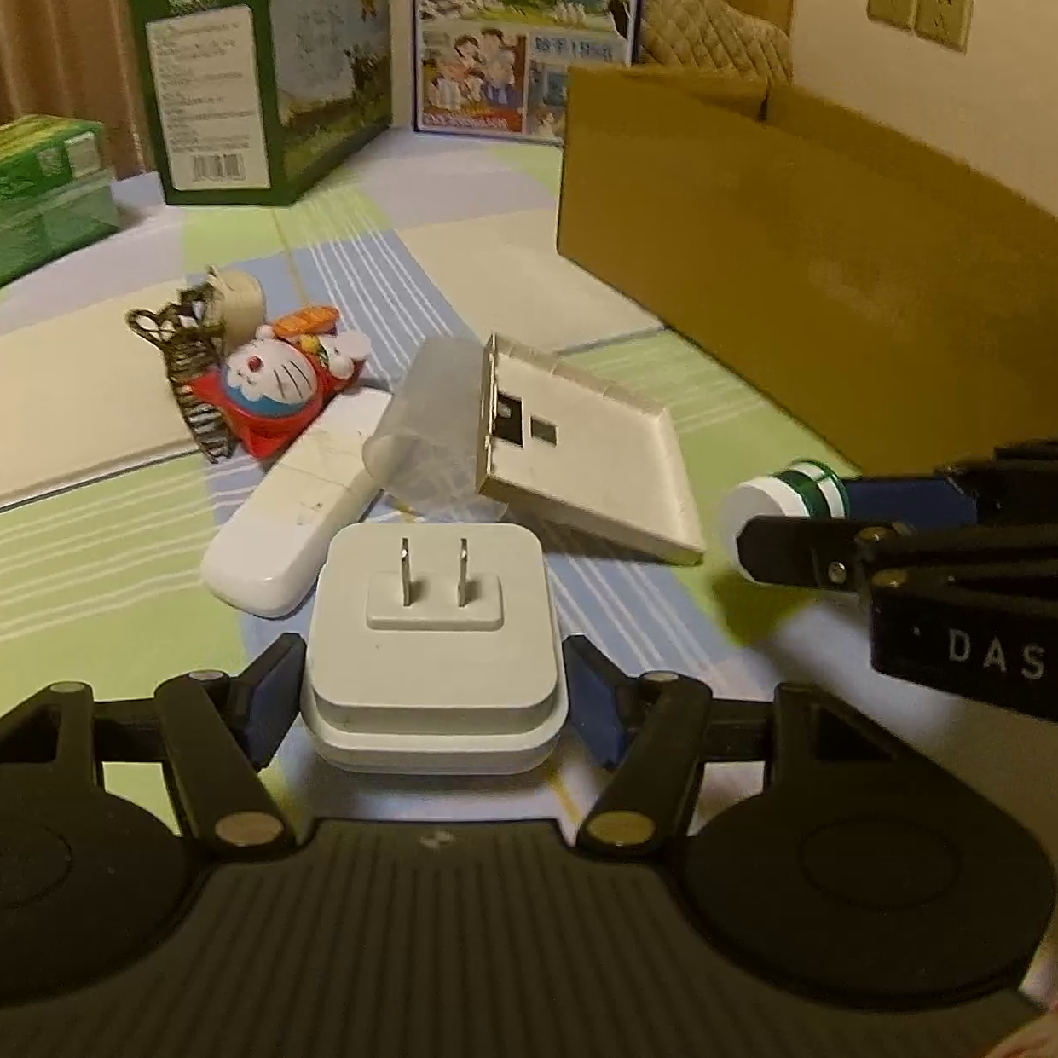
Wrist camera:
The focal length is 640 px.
Operator: Once the photo is flipped left to right, which side of the frame holds the green milk carton at [265, 63], right or left?
Robot: right
Operator: If the arm must stay on the far side of the white two-pin plug adapter from the green-and-white spool, which side of the white two-pin plug adapter should it be on, left or right?
Robot: left
Operator: Where, right or left, would the green milk carton at [265, 63] be in a left-right mirrored copy of the picture?
Robot: right
Operator: Split the photo with one vertical cut so the white two-pin plug adapter and the green-and-white spool land in different parts: is the green-and-white spool in the right or left part?
Robot: right
